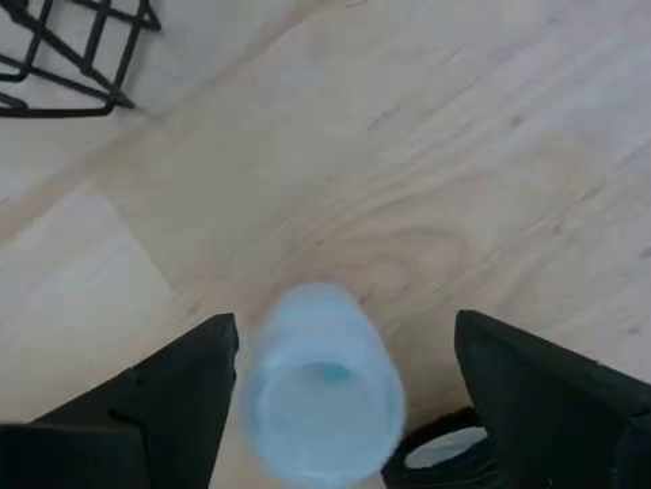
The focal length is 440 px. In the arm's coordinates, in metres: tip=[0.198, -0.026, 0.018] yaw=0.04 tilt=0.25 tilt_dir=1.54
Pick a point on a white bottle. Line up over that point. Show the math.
White bottle: at (297, 425)
Going straight down, the gripper lands at: (346, 325)
Gap right in the picture ≈ -0.013 m
Gap up in the picture ≈ -0.019 m
Picture right, in the arm's axes = (cos(yaw), sin(yaw)) = (cos(0.04), sin(0.04)) = (0.999, 0.040)
Picture up, in the arm's axes = (-sin(yaw), cos(yaw)) = (-0.040, 0.999)
Move = gap right × picture right + gap up × picture up = -0.013 × (0.999, 0.040) + (-0.019) × (-0.040, 0.999) = (-0.012, -0.020) m
New position = tip + move = (0.198, -0.026) + (-0.012, -0.020) = (0.186, -0.046) m
Length of the move = √((-0.012)² + (-0.020)²) = 0.023 m
Lined up before moving (within 0.02 m)? 0.023 ≥ 0.02, so no
